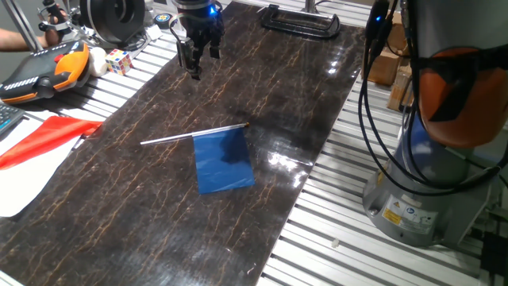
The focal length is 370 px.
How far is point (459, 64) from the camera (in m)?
0.450
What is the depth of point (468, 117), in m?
0.463
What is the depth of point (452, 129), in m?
0.481
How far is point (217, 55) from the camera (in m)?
0.843
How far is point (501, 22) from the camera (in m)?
0.419
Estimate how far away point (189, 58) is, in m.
0.729
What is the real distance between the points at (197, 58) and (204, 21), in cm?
8.1
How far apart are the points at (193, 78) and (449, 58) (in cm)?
50.1
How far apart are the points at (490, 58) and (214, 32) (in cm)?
51.9
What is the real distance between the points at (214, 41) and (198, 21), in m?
0.120
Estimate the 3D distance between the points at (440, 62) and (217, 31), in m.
0.501
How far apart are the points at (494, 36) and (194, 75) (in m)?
0.540
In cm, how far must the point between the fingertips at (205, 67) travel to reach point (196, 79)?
4.8
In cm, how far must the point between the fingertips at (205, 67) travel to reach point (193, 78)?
5.5
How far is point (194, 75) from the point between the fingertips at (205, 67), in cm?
5.5
